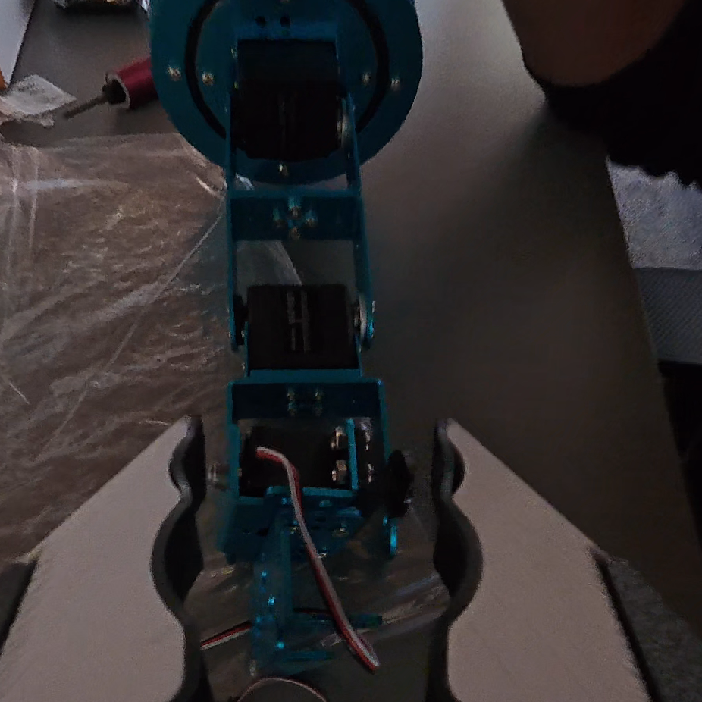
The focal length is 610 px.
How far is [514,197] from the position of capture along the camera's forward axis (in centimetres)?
36.7

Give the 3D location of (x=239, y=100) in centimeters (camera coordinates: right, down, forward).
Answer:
(-4.8, -10.0, 28.5)

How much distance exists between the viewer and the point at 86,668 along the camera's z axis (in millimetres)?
66

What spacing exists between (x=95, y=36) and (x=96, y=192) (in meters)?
0.175

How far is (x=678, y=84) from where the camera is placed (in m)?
0.356

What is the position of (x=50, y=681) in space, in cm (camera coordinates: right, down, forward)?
(-3.6, 3.9, 6.4)

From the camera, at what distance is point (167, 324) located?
0.916 ft

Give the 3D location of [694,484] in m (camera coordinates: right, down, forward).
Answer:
(0.172, 0.071, 0.307)

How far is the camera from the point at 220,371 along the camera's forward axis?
0.861 ft

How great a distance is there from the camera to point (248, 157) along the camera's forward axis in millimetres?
307

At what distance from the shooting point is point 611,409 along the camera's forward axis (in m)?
0.266

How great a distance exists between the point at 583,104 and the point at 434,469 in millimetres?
316

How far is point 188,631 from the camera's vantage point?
72 millimetres

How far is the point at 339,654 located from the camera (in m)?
0.182
